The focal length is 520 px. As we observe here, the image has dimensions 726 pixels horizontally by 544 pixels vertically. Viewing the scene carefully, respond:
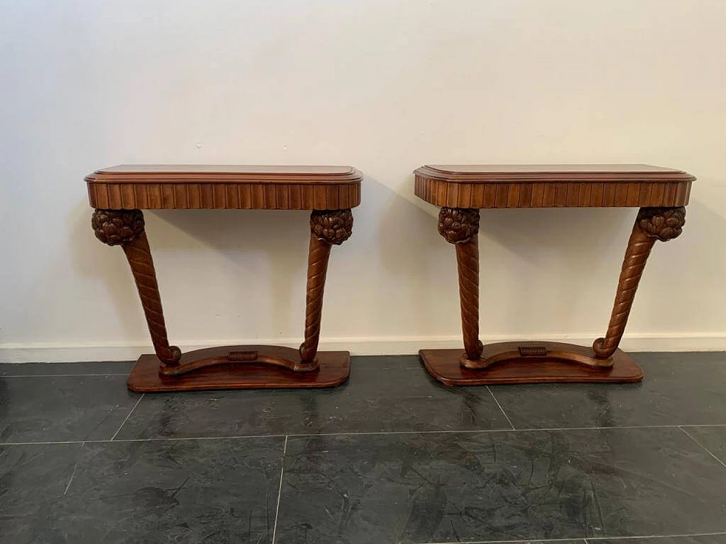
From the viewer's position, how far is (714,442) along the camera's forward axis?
1.57m

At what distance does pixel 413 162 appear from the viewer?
196 centimetres

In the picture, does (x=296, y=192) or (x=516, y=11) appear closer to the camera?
(x=296, y=192)

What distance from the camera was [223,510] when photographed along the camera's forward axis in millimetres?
1264

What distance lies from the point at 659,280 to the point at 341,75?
5.02 ft

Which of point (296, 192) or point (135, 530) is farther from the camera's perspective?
point (296, 192)

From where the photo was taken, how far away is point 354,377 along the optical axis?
1.96 metres

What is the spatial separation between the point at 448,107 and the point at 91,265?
1.48 metres

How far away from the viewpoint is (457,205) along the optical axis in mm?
1630

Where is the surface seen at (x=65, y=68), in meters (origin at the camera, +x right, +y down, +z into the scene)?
(-1.03, -0.71, 1.81)

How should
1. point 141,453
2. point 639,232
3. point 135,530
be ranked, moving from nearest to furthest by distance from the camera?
point 135,530 < point 141,453 < point 639,232

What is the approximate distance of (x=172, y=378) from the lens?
1.88 m

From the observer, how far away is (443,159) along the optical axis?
1963 mm

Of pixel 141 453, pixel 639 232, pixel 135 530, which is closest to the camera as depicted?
pixel 135 530

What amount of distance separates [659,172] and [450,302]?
2.85ft

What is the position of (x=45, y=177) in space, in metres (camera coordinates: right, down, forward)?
(-1.15, -0.34, 1.89)

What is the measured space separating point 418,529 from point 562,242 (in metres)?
1.31

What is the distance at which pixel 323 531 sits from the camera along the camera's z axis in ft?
3.94

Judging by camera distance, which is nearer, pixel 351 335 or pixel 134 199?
pixel 134 199

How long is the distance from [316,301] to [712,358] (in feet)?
5.47

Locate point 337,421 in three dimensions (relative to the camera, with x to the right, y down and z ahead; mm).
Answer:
(-80, 477, 1657)

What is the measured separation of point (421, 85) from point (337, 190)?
0.60 m

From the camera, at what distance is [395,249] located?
2049 mm
